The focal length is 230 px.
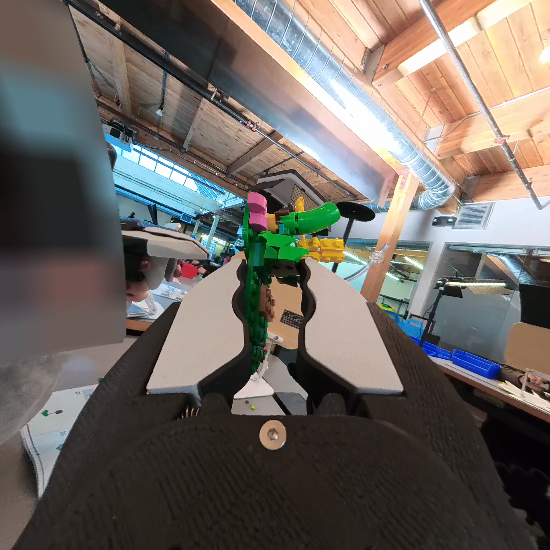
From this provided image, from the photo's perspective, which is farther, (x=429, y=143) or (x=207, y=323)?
(x=429, y=143)

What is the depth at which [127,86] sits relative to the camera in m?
4.176

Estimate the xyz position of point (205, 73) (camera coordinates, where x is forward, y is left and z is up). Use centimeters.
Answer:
(186.8, 56.0, 163.1)

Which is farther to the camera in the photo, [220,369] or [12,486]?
[12,486]

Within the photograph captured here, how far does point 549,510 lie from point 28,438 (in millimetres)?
2167

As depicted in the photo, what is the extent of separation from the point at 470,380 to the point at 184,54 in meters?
2.922

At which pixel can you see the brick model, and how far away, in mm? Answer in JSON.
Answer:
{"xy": [259, 267], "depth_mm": 132}

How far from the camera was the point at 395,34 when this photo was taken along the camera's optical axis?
2084 mm

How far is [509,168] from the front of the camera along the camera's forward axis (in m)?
3.115

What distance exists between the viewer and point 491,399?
1.316 metres

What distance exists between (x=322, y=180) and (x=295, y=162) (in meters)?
0.735

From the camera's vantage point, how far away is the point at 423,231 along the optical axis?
3.951 meters

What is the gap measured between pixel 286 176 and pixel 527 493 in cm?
193.1

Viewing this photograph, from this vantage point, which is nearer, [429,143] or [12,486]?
[12,486]

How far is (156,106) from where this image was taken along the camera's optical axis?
463.5 centimetres

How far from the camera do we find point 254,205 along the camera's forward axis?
0.432 feet

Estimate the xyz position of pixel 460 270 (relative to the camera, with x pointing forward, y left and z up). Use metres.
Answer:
(3.910, -3.138, 0.070)

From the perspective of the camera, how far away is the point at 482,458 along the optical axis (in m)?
0.050
